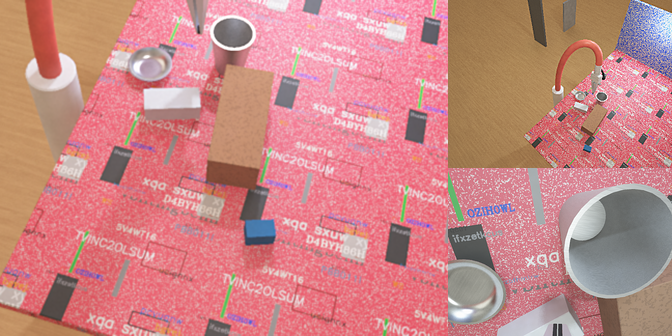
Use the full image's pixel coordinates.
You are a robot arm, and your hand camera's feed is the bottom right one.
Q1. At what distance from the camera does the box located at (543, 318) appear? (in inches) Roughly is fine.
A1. Approx. 9 in

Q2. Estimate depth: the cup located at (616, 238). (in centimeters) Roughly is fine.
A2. Approx. 18 cm

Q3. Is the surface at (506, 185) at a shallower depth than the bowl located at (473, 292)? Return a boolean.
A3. True

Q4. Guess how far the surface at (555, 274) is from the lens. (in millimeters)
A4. Approx. 226 mm

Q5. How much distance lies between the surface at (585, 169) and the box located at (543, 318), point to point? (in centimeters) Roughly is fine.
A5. Approx. 17 cm

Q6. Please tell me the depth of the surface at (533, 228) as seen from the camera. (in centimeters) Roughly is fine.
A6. Approx. 20 cm

